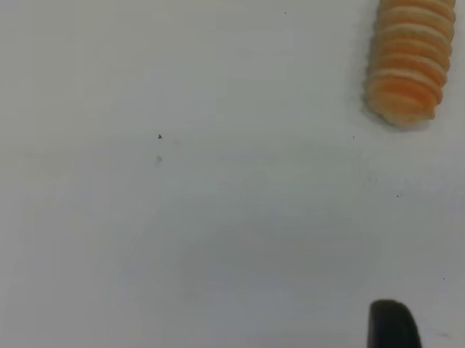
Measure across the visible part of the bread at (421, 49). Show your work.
Physical size ≈ 6.4 cm
Opposite edges: (372, 42), (450, 54)
Apparent size = √((450 − 372)² + (54 − 42)²) = 79 px
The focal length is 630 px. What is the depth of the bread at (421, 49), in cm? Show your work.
Depth = focal length × physical size / apparent size = 630 × 6.4 / 79 = 51.0 cm
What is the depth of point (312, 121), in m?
0.511
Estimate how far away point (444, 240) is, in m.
0.464
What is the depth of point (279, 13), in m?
0.561
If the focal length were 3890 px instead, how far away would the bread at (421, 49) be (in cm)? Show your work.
Depth = focal length × physical size / apparent size = 3890 × 6.4 / 79 = 315.1 cm
